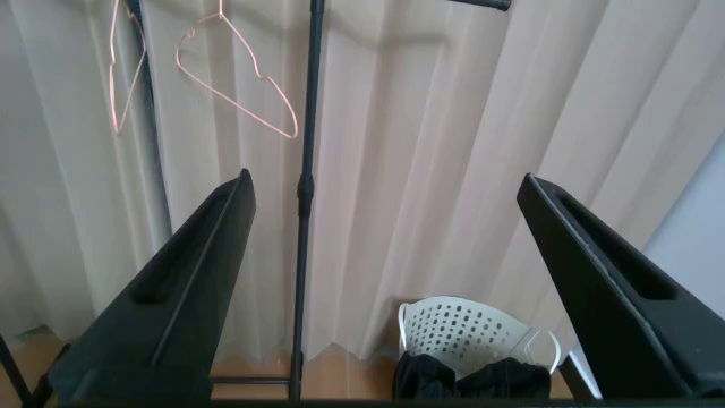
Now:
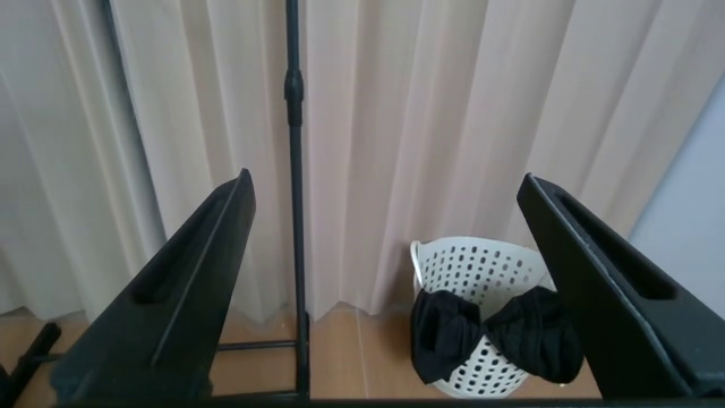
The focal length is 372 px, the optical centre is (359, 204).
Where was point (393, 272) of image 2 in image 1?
[384, 322]
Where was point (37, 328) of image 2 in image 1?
[57, 348]
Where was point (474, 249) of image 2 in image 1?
[458, 308]
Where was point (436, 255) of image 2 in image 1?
[423, 312]
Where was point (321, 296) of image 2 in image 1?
[315, 337]
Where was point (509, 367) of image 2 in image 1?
out of view
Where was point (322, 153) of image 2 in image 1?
[326, 222]
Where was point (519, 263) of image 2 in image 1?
[498, 325]
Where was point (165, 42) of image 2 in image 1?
[197, 125]
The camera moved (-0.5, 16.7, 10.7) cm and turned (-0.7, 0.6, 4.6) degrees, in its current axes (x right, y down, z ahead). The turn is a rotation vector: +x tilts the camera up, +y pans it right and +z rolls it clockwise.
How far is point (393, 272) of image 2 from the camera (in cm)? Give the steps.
In image 1: (384, 322)
Lens distortion: small
Without the rotation = (384, 322) rotated by (0.7, -0.6, -4.6) degrees = (389, 315)
Disparity in y = 315 - 272 = 43 px
Pixels from centre = 315 - 204 = 111 px
Depth = (focal length · move down - pixels from centre · move ahead) / disparity = (372 · 16.7 - 111 · 10.7) / 43 = (6212.4 - 1187.7) / 43 = 5024.7 / 43 = 116.9 cm
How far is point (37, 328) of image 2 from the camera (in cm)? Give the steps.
In image 1: (57, 348)
Lens distortion: small
Without the rotation = (57, 348) rotated by (0.7, -0.6, -4.6) degrees = (64, 368)
Disparity in y = 368 - 328 = 40 px
Pixels from centre = 368 - 204 = 164 px
Depth = (focal length · move down - pixels from centre · move ahead) / disparity = (372 · 16.7 - 164 · 10.7) / 40 = (6212.4 - 1754.8) / 40 = 4457.6 / 40 = 111.4 cm
